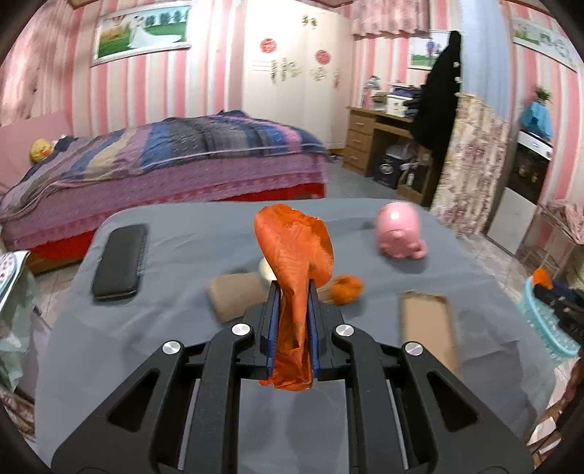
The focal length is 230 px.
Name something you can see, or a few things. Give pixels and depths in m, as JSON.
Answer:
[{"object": "grey table", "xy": [145, 328], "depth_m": 0.194}, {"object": "black case", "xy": [122, 261], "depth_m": 0.255}, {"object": "crumpled orange wrapper", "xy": [295, 251], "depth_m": 0.123}]

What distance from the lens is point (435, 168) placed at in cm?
156.6

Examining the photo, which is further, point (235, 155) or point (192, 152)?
point (235, 155)

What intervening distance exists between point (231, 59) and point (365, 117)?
186.5 centimetres

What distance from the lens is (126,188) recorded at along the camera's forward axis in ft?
2.685

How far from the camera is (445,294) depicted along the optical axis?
265 mm

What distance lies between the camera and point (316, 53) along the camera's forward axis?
2.161 meters

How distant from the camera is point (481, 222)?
129.0cm

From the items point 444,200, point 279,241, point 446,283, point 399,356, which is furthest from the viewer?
point 444,200

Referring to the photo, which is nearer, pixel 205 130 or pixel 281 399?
pixel 281 399

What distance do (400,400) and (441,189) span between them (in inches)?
50.48

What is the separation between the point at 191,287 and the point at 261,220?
0.575 feet

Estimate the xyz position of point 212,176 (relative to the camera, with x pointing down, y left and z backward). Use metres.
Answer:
(-0.269, 0.385, -1.024)

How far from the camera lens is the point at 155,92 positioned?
6.546 feet

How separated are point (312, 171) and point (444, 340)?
1.198 m

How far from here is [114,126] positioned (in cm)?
190.7

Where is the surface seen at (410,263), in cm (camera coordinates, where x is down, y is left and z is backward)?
(5.0, -18.8, -32.3)

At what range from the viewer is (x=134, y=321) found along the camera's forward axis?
0.645 feet
